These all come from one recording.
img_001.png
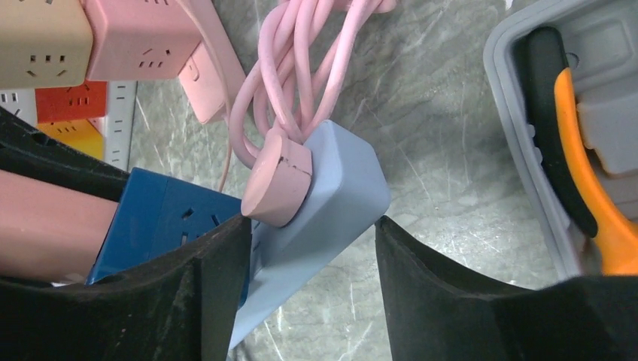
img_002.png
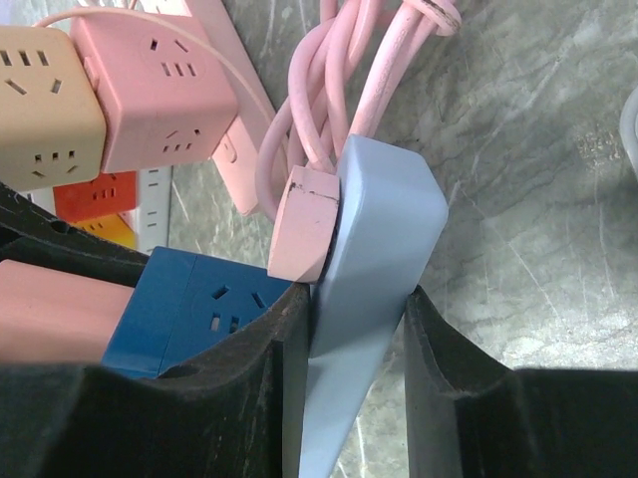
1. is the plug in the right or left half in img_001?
Left.
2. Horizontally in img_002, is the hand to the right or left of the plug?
Right.
